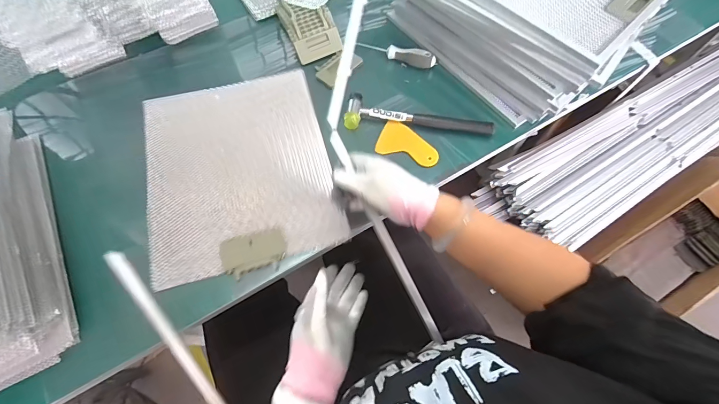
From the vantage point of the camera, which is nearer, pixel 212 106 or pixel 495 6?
pixel 495 6

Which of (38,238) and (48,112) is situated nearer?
(38,238)

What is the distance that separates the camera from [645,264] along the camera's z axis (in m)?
0.94

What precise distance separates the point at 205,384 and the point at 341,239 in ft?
0.79

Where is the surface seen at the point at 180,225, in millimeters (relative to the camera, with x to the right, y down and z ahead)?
(-260, 34, 506)

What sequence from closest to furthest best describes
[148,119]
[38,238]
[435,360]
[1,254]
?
[435,360]
[1,254]
[38,238]
[148,119]

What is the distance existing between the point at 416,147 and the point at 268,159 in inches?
9.37

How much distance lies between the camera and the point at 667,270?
918mm

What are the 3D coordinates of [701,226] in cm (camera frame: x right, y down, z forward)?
(89.2, 6.3, 91.0)

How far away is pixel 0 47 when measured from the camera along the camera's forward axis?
474 mm

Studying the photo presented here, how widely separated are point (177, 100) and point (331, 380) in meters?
0.51

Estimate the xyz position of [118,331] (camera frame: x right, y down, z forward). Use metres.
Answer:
(-0.428, 0.229, 0.619)

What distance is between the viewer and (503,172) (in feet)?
2.19

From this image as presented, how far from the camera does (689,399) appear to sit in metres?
0.21

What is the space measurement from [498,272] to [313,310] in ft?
0.73

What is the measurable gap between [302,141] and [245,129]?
0.332 feet

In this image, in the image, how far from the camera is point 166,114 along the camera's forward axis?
0.58 metres

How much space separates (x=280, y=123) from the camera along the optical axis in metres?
0.58

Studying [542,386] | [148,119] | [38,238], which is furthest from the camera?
[148,119]

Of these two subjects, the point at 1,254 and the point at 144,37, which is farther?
the point at 144,37

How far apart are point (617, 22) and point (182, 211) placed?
0.67m

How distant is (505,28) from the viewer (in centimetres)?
51.0

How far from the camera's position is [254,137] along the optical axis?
22.58 inches
